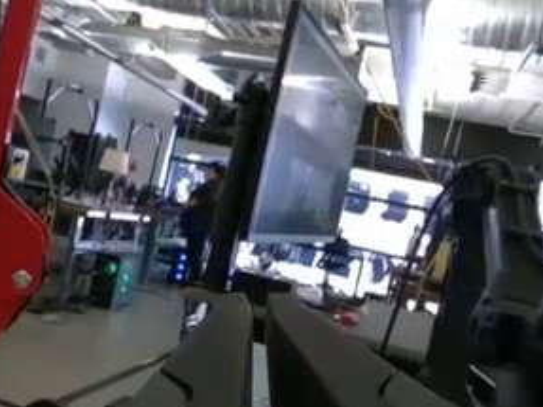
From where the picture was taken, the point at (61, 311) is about 4.74 meters away.
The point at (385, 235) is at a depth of 5.28 meters.
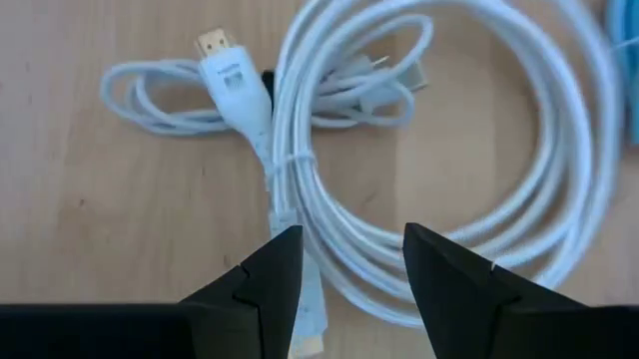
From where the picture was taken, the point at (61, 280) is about 0.13 meters away.
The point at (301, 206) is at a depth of 0.12 meters.
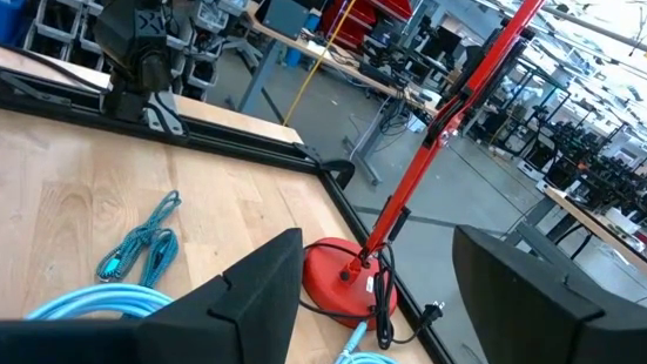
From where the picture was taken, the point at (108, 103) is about 0.55 meters away.
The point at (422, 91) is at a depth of 3.15 meters.
